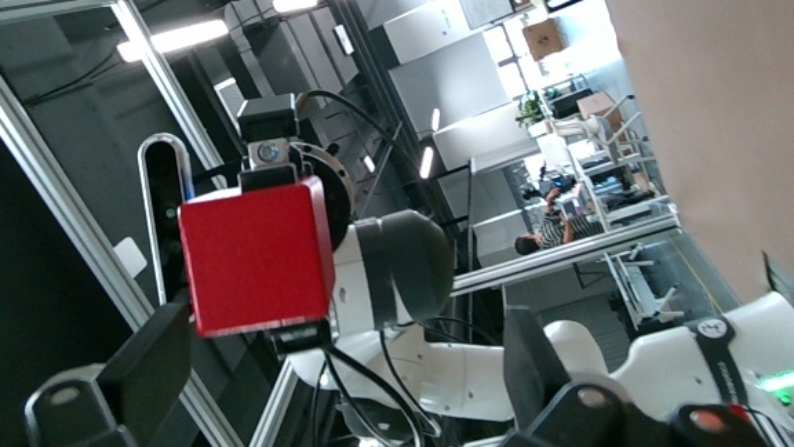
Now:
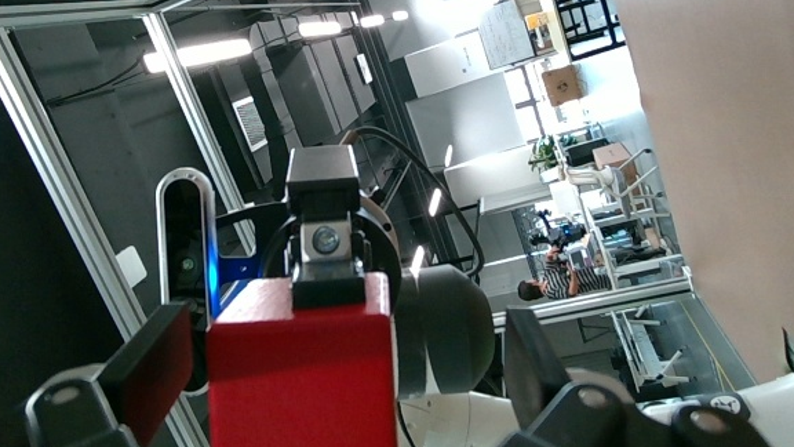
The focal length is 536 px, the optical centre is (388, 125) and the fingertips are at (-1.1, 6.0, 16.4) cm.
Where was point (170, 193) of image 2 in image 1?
[150, 160]
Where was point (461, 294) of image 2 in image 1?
[420, 233]
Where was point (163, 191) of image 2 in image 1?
[143, 160]
